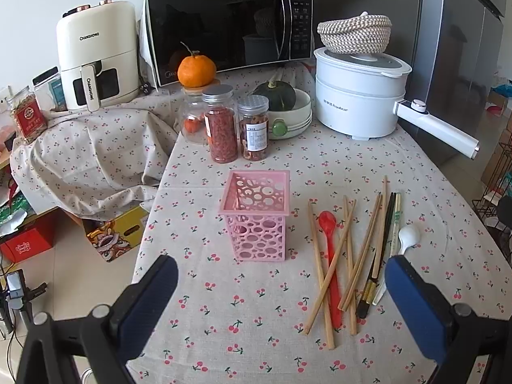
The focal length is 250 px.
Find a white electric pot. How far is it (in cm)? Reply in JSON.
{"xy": [359, 89], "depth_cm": 46.4}
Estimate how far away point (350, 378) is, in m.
0.202
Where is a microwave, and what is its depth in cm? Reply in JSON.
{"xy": [247, 21], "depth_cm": 52.7}
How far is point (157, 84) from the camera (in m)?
0.527
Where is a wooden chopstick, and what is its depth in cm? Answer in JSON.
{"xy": [348, 222], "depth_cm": 36.4}
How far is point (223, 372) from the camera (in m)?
0.209
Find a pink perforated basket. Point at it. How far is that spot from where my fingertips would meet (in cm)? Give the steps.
Where the fingertips would meet: pixel (279, 252), depth ≈ 13.1 cm
Pink perforated basket: pixel (265, 230), depth ≈ 28.1 cm
Forward = object depth - fingertip depth = 28.1 - 13.1 = 15.0 cm
Right of the fingertips ≈ -1.7 cm
Down from the fingertips ≈ 1.3 cm
Total distance = √(forward² + right² + down²) = √(15.0² + (-1.7)² + 1.3²) = 15.2 cm
